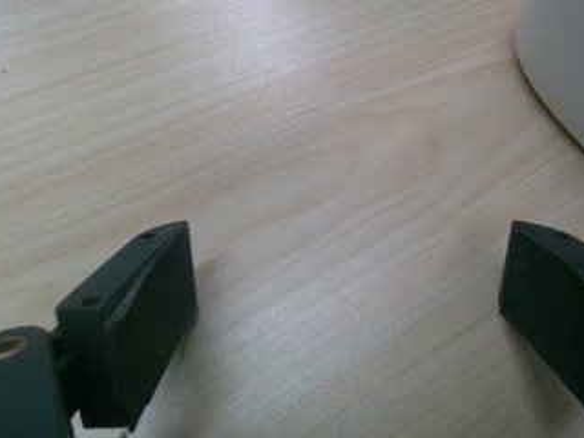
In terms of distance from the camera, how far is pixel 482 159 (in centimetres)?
14.2

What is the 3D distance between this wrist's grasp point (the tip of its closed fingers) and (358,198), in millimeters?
28

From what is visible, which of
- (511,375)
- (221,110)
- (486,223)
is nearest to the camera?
(511,375)

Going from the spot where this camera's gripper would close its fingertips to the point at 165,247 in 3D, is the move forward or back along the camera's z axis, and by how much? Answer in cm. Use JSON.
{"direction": "back", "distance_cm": 2.8}

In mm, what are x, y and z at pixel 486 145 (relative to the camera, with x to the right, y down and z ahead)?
(73, -28, 145)

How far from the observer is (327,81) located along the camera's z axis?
0.16m

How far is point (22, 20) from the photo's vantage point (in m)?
0.17

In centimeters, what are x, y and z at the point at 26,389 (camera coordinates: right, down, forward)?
(-3.5, 2.3, 5.3)

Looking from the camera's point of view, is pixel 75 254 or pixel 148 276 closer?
pixel 148 276

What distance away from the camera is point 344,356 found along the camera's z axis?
113mm

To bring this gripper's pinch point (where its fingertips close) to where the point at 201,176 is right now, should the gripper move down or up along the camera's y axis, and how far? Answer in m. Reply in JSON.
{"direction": "up", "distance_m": 0.021}

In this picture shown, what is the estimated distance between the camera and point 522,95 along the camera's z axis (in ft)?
0.51

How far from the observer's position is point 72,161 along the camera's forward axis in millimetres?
141

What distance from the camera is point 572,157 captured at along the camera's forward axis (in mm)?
143

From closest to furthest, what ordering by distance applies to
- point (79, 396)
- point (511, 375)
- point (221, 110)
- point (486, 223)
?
point (79, 396) → point (511, 375) → point (486, 223) → point (221, 110)

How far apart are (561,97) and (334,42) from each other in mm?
92

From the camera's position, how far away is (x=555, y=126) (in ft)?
0.49

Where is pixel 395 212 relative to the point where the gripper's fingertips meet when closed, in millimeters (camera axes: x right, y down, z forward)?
(20, -9, 21)

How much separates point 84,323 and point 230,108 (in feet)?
0.35

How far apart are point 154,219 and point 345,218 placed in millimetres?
63

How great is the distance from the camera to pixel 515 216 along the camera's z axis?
0.433ft

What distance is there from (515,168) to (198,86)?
0.12 metres

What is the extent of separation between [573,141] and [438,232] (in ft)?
0.23

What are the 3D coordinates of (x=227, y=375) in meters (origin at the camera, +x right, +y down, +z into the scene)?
(-0.018, 0.044, 0.111)

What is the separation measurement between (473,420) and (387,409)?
0.02 metres

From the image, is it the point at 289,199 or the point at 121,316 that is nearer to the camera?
the point at 121,316
